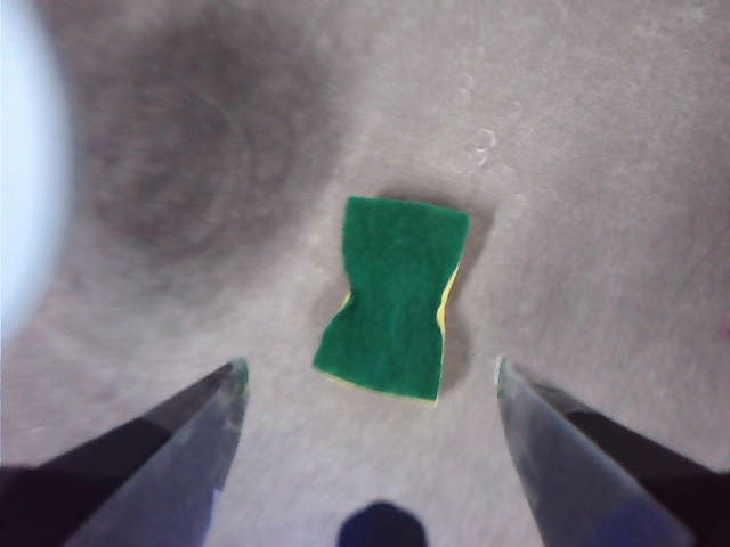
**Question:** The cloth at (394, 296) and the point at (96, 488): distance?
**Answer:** ~19.7 centimetres.

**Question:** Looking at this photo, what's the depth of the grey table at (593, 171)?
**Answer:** ~28.7 centimetres.

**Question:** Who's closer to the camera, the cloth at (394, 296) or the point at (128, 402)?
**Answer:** The cloth at (394, 296).

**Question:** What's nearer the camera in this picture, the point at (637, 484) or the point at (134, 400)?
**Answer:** The point at (637, 484).

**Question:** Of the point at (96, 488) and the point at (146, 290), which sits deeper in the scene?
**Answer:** The point at (146, 290).

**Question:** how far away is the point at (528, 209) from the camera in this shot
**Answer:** ~29.1 centimetres.

